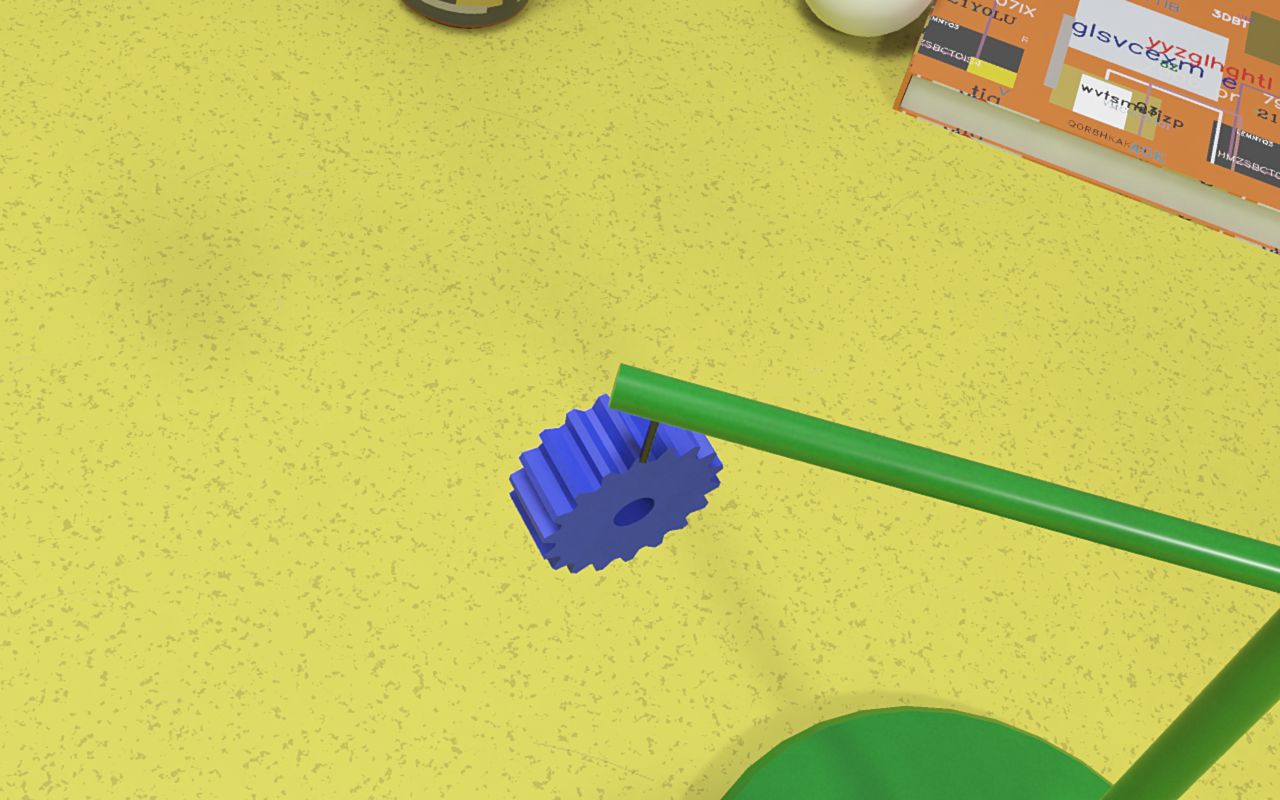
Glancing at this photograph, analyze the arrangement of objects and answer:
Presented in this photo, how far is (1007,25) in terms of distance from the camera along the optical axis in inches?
25.83

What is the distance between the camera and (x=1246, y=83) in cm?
66.2

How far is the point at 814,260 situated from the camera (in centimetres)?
58.7

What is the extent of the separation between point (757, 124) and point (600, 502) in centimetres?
35.8

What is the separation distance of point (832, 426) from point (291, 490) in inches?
10.11

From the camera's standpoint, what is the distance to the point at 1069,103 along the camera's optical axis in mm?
634

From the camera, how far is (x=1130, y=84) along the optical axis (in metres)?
0.65

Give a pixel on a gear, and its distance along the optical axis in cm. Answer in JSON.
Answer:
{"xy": [608, 486], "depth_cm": 28.7}

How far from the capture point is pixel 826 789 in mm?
448

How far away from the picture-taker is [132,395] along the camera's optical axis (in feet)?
1.64

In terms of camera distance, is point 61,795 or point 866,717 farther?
point 866,717

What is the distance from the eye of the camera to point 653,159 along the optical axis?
602 mm

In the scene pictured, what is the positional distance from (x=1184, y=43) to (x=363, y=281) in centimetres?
34.6

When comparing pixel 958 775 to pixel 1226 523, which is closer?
pixel 958 775

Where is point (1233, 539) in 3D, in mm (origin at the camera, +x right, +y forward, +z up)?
(97, 276, -23)

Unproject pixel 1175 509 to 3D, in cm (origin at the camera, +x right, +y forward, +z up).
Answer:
(17.4, 54.8, -3.5)

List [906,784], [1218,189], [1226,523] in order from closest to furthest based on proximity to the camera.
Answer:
1. [906,784]
2. [1226,523]
3. [1218,189]

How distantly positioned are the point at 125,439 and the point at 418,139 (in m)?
0.16
